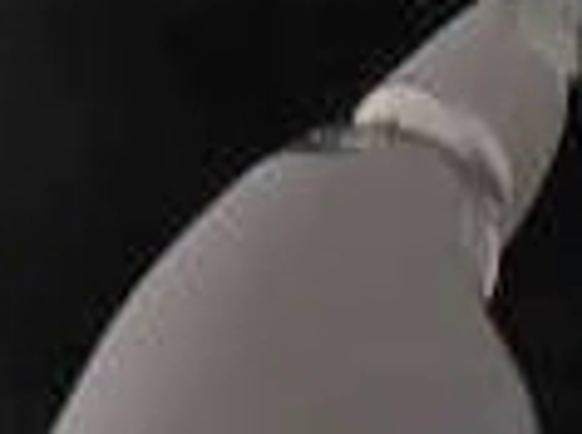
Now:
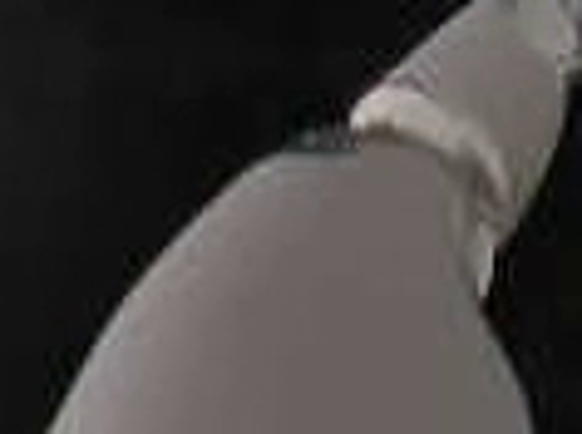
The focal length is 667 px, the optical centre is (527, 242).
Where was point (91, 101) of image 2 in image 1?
[96, 29]
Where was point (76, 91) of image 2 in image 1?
[82, 19]
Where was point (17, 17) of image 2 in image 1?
out of view
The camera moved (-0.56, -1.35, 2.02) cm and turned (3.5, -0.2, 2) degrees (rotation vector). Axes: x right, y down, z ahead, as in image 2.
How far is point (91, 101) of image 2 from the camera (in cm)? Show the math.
In image 1: (96, 29)
Lens distortion: too large to triangulate
Depth by eye ~ 79.7 cm
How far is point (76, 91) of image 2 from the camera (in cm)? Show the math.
In image 1: (82, 19)
Lens distortion: too large to triangulate
Depth by eye ~ 80.9 cm
